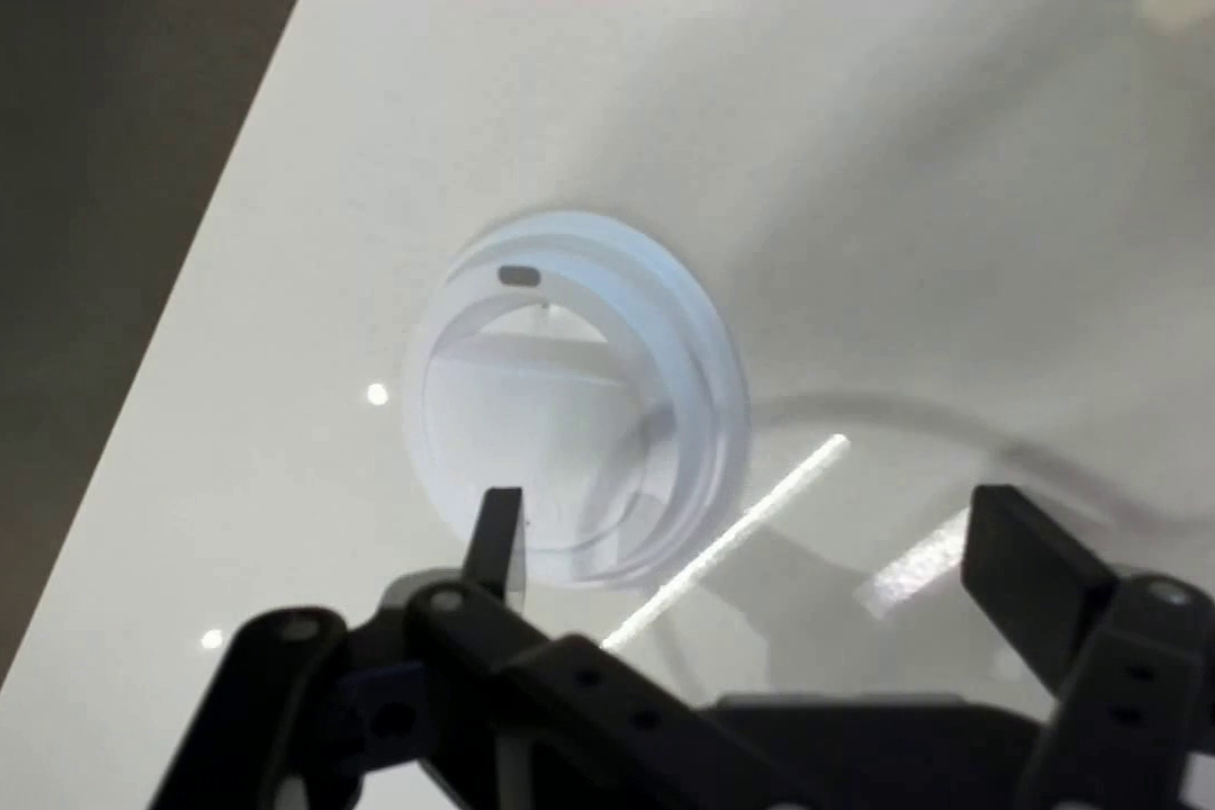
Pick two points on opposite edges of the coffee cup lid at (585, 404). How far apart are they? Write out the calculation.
True span ≈ 8.7 cm
Opposite edges: (428, 314), (739, 492)
Span in the image = √((739 − 428)² + (492 − 314)²) = 358 px
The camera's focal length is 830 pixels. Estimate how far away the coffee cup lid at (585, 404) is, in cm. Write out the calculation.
Depth = focal length × true span / span in the image = 830 × 8.7 / 358 = 20.2 cm
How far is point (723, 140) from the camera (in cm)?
17.3
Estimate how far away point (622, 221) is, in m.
0.186
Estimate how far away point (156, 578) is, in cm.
31.0
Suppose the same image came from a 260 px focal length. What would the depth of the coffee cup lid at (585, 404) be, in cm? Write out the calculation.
Depth = focal length × true span / span in the image = 260 × 8.7 / 358 = 6.3 cm
